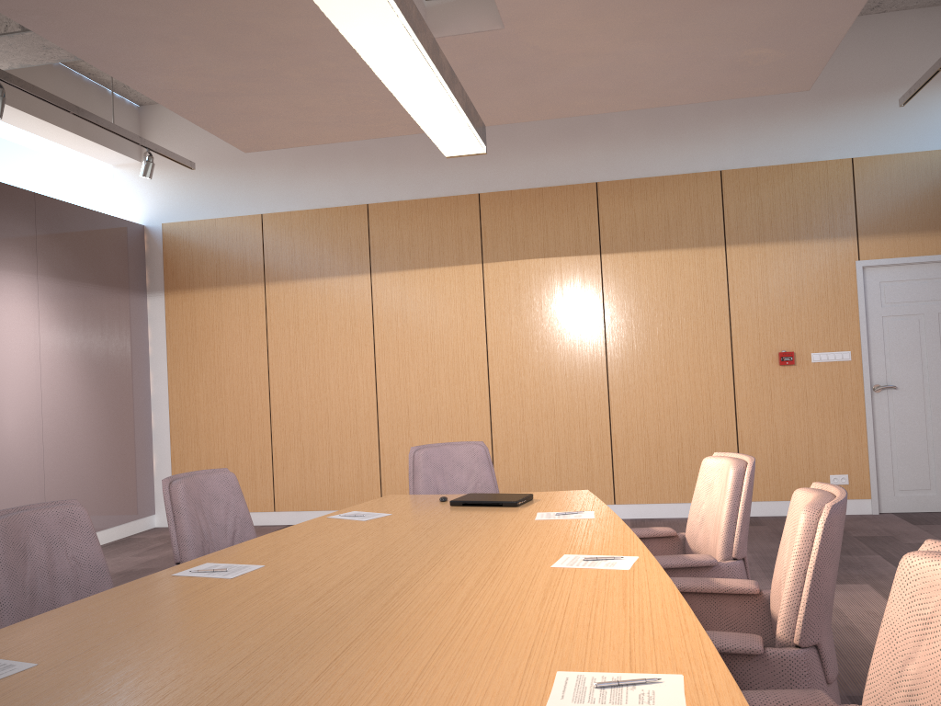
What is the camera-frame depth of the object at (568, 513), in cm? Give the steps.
Edge pixels: (555, 513), (582, 512)
Actual size across the line of sight ≈ 10.9 cm
Size in pixels = √((582 - 555)² + (513 - 512)²) = 27 px
Focal length ≈ 810 px
Distance = focal length × actual size / size in pixels = 810 × 10.9 / 27 = 327.0 cm
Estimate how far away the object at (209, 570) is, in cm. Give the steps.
Edge pixels: (191, 570), (227, 570)
Actual size across the line of sight ≈ 11.3 cm
Size in pixels = 227 - 191 = 36 px
Distance = focal length × actual size / size in pixels = 810 × 11.3 / 36 = 254.2 cm
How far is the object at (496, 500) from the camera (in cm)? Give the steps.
Edge pixels: (450, 500), (532, 499)
Actual size across the line of sight ≈ 37.2 cm
Size in pixels = √((532 - 450)² + (500 - 499)²) = 82 px
Distance = focal length × actual size / size in pixels = 810 × 37.2 / 82 = 367.5 cm
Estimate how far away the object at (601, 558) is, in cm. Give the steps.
Edge pixels: (583, 559), (623, 557)
Actual size across the line of sight ≈ 12.1 cm
Size in pixels = √((623 - 583)² + (559 - 557)²) = 40 px
Distance = focal length × actual size / size in pixels = 810 × 12.1 / 40 = 245.0 cm
